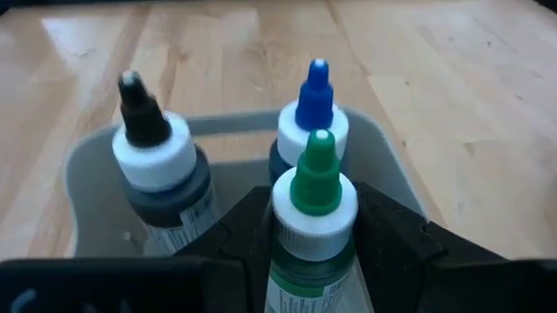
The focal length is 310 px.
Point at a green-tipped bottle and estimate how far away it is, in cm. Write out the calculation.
Position in the image: (314, 208)
Endpoints: (278, 220), (351, 224)
Size in pixels = sqrt((351 - 278)^2 + (224 - 220)^2) = 73 px
Real size ≈ 2.1 cm
Distance from the camera = focal length * real size / size in pixels = 310 * 2.1 / 73 = 8.9 cm
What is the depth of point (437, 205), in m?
0.208
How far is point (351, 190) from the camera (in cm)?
9.6
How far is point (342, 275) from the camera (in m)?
0.100
